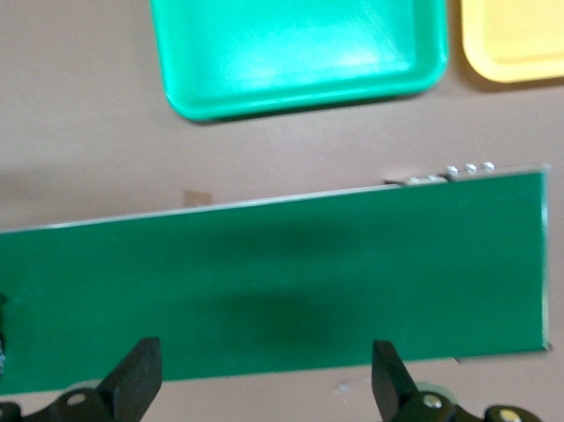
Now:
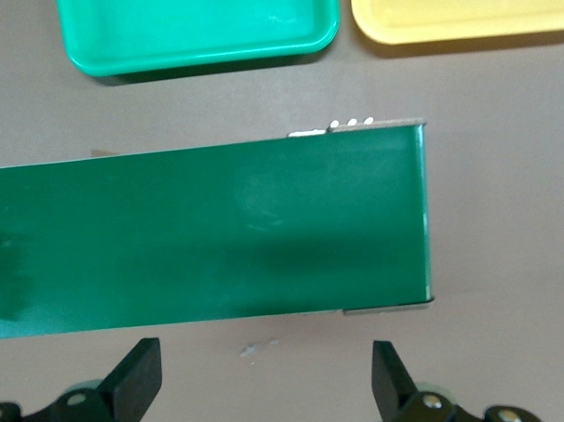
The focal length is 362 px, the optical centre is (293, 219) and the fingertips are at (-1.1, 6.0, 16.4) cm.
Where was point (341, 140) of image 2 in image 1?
[462, 188]
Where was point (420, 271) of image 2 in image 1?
[537, 319]
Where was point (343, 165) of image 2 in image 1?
[463, 213]
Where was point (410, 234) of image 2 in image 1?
[528, 282]
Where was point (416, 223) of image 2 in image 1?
[535, 272]
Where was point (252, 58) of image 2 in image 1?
[356, 98]
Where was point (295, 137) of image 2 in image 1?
[414, 185]
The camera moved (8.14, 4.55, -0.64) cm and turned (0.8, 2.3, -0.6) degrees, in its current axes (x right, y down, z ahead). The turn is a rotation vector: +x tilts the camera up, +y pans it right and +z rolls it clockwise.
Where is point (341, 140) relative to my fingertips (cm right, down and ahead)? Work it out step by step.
Same point in image 1: (462, 188)
Lens distortion: small
With the camera's turn undone = (462, 188) rotated by (-0.8, -2.3, 0.6) degrees = (445, 195)
Disparity in x = 445 - 341 = 104 px
Pixels from centre = 445 - 293 = 152 px
Depth = (focal length × move right - pixels from centre × move ahead) / disparity = (362 × 8.14 - 152 × (-0.64)) / 104 = (2946.68 - (-97.28)) / 104 = 3043.96 / 104 = 29.3 cm
Right of the camera = (x - centre x) × depth / focal length = (341 - 293) × 29.3 / 362 = 3.9 cm
Down from the camera = (y - centre y) × depth / focal length = (140 - 219) × 29.3 / 362 = -6.4 cm
From the fingertips = (right, down, depth) - fingertips = (3.9, -6.4, 29.3) - (-1.1, 6.0, 16.4) = (5.0, -12.4, 12.9) cm
Would closing now pinch that exact spot? no
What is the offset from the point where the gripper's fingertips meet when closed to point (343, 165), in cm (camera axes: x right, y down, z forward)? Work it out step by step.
Same point in image 1: (463, 213)
Lens distortion: small
With the camera's turn undone = (463, 213) rotated by (-0.8, -2.3, 0.6) degrees = (446, 220)
Disparity in x = 446 - 343 = 103 px
Pixels from centre = 446 - 293 = 153 px
Depth = (focal length × move right - pixels from centre × move ahead) / disparity = (362 × 8.14 - 153 × (-0.64)) / 103 = (2946.68 - (-97.92)) / 103 = 3044.6 / 103 = 29.6 cm
Right of the camera = (x - centre x) × depth / focal length = (343 - 293) × 29.6 / 362 = 4.1 cm
Down from the camera = (y - centre y) × depth / focal length = (165 - 219) × 29.6 / 362 = -4.4 cm
From the fingertips = (right, down, depth) - fingertips = (4.1, -4.4, 29.6) - (-1.1, 6.0, 16.4) = (5.2, -10.4, 13.2) cm
Would closing now pinch that exact spot? no
